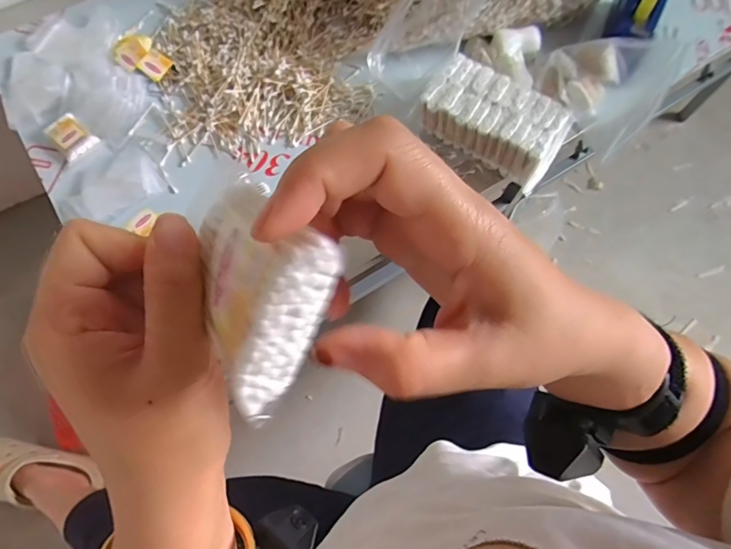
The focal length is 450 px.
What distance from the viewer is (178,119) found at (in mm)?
755

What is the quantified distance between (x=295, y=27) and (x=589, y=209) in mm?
943

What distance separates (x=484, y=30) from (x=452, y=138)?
22.9 centimetres

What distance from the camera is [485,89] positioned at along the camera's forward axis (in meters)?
0.701

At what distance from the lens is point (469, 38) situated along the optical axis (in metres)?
0.807

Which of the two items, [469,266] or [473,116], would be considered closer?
[469,266]

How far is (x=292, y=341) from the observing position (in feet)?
0.450

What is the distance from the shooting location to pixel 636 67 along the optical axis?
717 mm

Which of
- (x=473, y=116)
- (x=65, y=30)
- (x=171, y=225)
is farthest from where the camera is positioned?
(x=65, y=30)

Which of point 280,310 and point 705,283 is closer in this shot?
point 280,310

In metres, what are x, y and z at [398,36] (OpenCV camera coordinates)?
(0.057, -0.405, 0.767)

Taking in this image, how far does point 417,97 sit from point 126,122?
18.93 inches

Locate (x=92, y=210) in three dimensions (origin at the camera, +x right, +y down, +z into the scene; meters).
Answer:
(-0.408, -0.095, 0.674)

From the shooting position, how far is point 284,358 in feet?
0.453

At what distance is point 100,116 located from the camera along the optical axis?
2.447 ft

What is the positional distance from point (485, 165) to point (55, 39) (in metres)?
0.794

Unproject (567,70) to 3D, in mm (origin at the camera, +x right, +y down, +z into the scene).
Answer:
(333, -335, 740)

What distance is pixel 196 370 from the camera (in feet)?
0.527

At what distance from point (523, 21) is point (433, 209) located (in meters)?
0.857

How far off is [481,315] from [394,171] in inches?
2.32

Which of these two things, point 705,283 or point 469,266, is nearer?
point 469,266

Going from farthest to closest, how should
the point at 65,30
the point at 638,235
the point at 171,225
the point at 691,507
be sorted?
the point at 638,235
the point at 65,30
the point at 691,507
the point at 171,225

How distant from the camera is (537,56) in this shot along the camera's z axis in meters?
0.841
